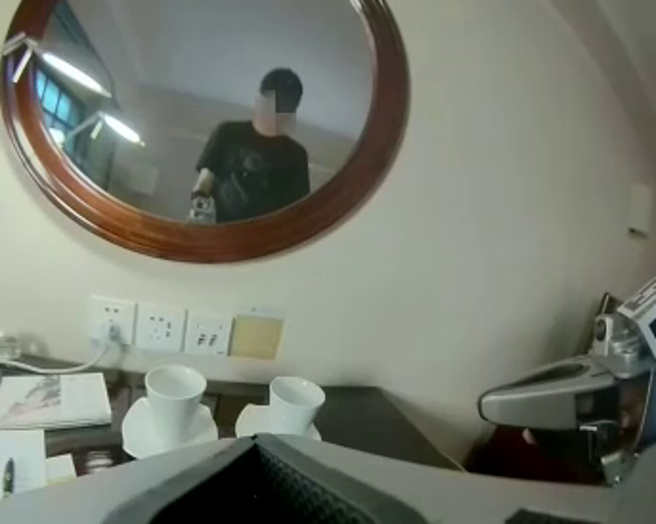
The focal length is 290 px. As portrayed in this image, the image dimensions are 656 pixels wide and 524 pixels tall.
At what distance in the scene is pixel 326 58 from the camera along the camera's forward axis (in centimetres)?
52.3

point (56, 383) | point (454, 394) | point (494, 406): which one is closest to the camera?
point (494, 406)

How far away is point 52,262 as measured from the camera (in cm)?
36.6

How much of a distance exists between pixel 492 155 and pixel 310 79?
536mm

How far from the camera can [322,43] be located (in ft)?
1.687

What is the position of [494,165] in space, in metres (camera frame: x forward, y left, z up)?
(0.772, -0.462, 0.265)

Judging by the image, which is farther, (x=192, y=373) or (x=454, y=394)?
(x=454, y=394)

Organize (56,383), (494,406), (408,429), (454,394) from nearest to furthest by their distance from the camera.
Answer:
1. (494,406)
2. (56,383)
3. (408,429)
4. (454,394)

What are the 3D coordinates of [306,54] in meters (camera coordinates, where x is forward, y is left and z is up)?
(0.505, 0.022, 0.400)

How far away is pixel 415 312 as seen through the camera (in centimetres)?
73.1

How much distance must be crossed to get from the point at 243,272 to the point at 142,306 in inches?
8.00

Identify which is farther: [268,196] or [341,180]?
[341,180]

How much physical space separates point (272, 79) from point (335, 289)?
43.2 cm

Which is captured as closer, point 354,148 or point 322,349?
point 354,148

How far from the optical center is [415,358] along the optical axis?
764 mm

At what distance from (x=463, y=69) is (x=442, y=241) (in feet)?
1.467

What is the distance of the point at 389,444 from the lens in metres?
0.488

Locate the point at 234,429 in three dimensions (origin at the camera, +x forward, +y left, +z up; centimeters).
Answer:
(40.4, 14.2, -27.3)

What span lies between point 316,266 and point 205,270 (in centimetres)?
22.2

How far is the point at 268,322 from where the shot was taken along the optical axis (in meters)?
0.567

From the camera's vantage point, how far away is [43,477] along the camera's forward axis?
0.171m

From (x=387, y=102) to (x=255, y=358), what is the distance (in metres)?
0.607

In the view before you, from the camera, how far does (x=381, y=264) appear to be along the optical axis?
2.165 ft
